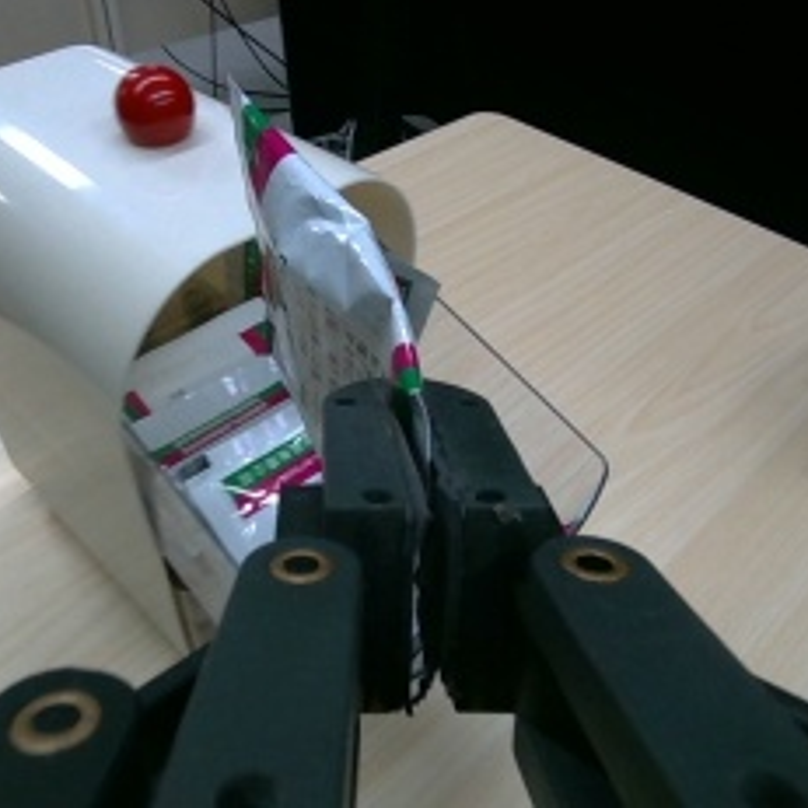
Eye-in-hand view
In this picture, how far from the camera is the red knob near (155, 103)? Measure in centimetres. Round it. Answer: Approximately 24 centimetres.
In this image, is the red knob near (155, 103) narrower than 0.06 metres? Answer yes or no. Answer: yes
